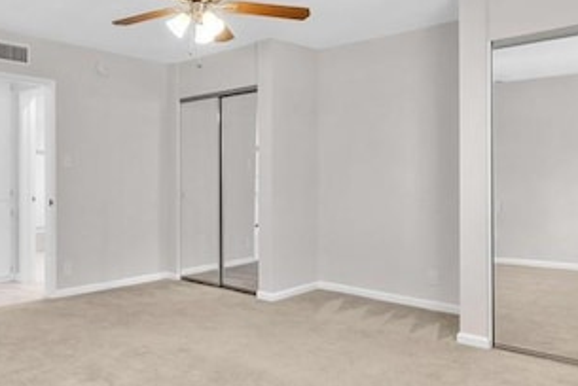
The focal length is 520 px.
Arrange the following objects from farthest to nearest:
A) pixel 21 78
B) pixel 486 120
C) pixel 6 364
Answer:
pixel 21 78, pixel 486 120, pixel 6 364

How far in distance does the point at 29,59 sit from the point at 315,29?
110 inches

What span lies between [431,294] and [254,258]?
185cm

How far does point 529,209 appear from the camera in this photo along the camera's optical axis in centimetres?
382

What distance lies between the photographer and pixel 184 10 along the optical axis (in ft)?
10.9

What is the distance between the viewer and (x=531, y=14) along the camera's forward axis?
145 inches

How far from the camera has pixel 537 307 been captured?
3.82 m

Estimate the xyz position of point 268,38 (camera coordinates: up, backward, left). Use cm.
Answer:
(153, -514, 23)

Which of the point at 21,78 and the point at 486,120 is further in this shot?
the point at 21,78

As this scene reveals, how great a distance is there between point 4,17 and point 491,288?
14.8 feet

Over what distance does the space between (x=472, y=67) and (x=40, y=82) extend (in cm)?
391

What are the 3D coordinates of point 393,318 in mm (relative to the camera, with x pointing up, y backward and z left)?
(-1071, -4588, -858)

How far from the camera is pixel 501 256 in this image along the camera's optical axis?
390 centimetres

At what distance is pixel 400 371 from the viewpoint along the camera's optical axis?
3.34m

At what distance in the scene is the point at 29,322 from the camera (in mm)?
4157

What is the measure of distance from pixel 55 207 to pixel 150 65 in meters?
2.04

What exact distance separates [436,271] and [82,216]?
11.7ft

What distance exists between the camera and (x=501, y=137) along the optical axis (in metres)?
3.86

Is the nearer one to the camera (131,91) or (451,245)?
(451,245)

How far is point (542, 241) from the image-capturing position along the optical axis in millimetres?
3798

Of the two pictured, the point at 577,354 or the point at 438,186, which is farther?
the point at 438,186

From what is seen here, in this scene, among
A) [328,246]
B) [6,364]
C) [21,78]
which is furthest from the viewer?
[328,246]

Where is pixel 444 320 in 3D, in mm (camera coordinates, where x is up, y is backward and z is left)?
(-1077, -4596, -1280)
